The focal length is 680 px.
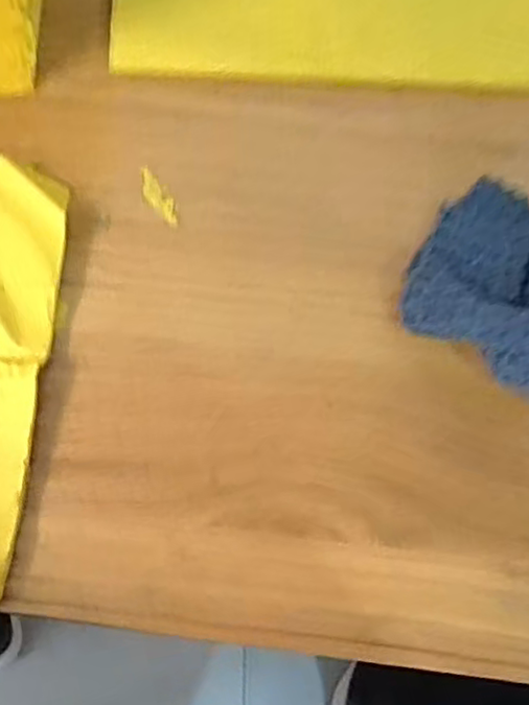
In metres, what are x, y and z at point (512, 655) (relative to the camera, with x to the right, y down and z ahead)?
(0.145, 0.179, 0.402)

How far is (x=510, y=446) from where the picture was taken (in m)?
0.449

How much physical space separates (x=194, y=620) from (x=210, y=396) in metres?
0.138

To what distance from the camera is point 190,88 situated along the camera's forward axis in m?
0.528

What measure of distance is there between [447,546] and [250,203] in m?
0.256

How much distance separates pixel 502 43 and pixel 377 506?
33.5 cm

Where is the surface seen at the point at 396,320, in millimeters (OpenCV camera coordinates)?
(80, -13, 476)

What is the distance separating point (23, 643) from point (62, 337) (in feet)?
1.606

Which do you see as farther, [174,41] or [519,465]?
[174,41]

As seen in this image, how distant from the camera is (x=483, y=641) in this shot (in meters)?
0.403

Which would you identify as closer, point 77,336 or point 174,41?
point 77,336

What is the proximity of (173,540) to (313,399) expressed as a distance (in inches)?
5.13

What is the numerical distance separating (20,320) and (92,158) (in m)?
0.134

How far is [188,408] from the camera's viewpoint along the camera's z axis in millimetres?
419

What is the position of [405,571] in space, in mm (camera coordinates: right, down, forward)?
(84, 134, 414)

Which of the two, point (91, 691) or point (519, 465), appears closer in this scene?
point (519, 465)

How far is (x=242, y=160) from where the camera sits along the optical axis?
0.510 metres

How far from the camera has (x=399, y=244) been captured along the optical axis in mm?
500

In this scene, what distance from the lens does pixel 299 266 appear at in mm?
481

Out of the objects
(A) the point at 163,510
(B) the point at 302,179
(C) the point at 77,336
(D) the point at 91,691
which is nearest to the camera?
(A) the point at 163,510

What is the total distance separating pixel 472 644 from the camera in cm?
40.1

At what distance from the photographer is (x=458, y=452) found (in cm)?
44.9

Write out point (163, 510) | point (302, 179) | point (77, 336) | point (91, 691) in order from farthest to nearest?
point (91, 691), point (302, 179), point (77, 336), point (163, 510)
